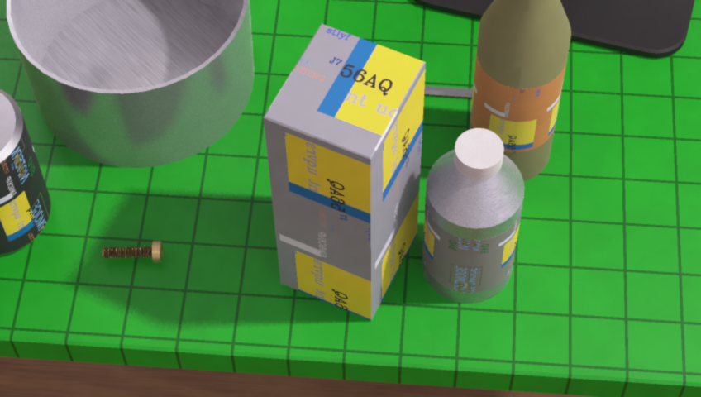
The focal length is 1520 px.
[request] Quick one: depth of pixel (241, 218)?
a: 70 cm b: 165 cm c: 252 cm d: 108 cm
[reply] d
[request] From the camera, how far is the bolt @ (136, 251)?
a: 487 cm b: 105 cm c: 226 cm d: 1048 cm
[reply] b
[request] What's the camera depth reading for the bottle @ (471, 218)?
a: 95 cm b: 49 cm
[reply] a
[request] Given 82 cm, is pixel (125, 176) nearer the camera than that?
a: Yes b: No
[reply] b
[request] Depth reading at the box @ (345, 169)?
a: 88 cm b: 161 cm c: 49 cm d: 27 cm
[reply] a
